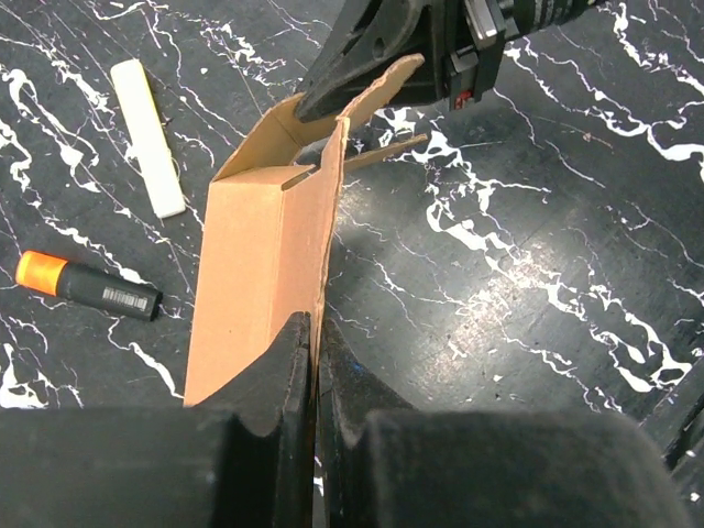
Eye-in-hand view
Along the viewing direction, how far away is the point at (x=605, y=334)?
352 mm
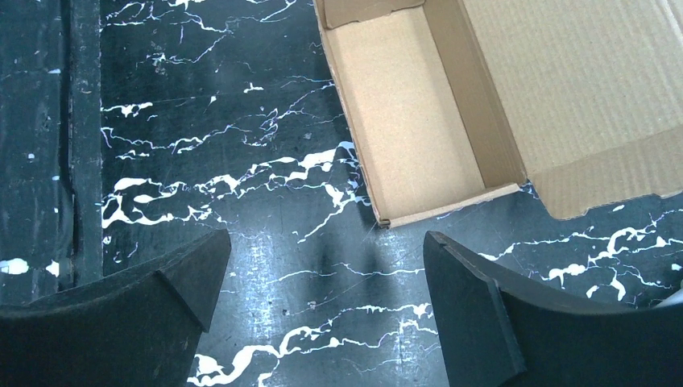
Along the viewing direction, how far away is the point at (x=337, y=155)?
284 mm
